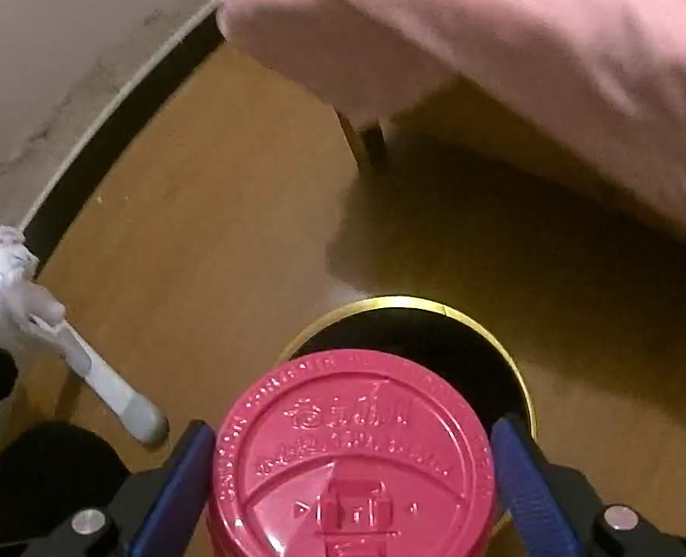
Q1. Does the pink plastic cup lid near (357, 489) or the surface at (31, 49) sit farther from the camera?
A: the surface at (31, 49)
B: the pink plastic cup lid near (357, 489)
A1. A: the surface at (31, 49)

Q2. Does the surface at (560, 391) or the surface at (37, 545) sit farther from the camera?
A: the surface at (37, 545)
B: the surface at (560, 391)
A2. B: the surface at (560, 391)

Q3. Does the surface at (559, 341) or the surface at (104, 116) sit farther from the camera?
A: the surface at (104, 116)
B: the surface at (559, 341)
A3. A: the surface at (104, 116)

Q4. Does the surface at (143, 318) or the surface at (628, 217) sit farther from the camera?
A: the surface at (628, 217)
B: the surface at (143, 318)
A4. B: the surface at (143, 318)

